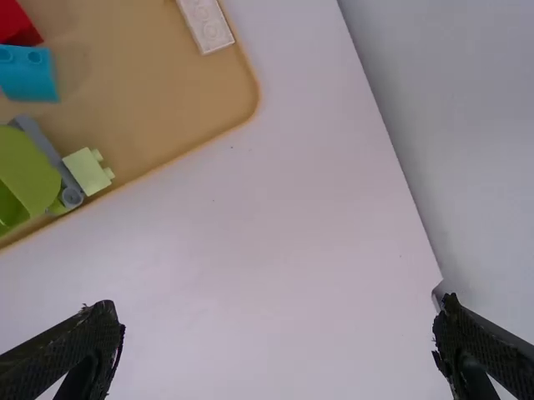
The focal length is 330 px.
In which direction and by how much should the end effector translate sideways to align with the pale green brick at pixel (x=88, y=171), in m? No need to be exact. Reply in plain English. Measured sideways from the fingers, the position of the pale green brick at pixel (x=88, y=171) is 0.14 metres left.
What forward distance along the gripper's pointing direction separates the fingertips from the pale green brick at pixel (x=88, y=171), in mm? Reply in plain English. The remaining forward travel before the fingers are even with the pale green brick at pixel (x=88, y=171) is 155 millimetres.
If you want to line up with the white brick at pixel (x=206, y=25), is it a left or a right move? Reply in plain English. With the gripper as reference, the white brick at pixel (x=206, y=25) sits to the left.
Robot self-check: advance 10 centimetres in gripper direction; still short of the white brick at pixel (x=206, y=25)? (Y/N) Y
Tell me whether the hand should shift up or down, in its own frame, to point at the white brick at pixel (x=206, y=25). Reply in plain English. To aim directly at the white brick at pixel (x=206, y=25), the end effector must shift, in its own frame, up.
